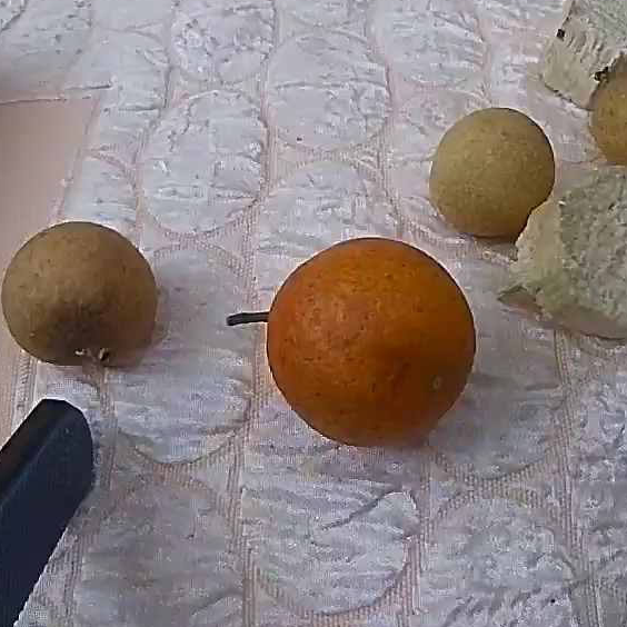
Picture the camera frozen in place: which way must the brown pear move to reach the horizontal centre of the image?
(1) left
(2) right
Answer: 2
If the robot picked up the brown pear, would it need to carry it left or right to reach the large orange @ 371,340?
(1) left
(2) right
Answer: 2
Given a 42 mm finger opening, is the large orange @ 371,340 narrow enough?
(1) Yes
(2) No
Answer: 1
